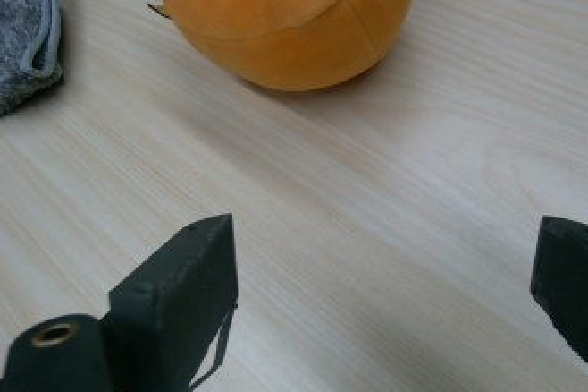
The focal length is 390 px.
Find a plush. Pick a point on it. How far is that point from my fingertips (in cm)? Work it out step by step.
Where the fingertips would meet: pixel (380, 231), depth: about 11.2 cm
Plush: pixel (285, 34), depth: about 15.5 cm
Forward = object depth - fingertip depth = 15.5 - 11.2 = 4.3 cm
Right of the fingertips: about -3.5 cm
Down from the fingertips: about -7.6 cm
Total distance = sqrt(forward^2 + right^2 + down^2) = sqrt(4.3^2 + (-3.5)^2 + (-7.6)^2) = 9.4 cm
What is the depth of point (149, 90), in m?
0.24
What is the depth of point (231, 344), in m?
0.17
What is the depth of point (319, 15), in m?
0.15
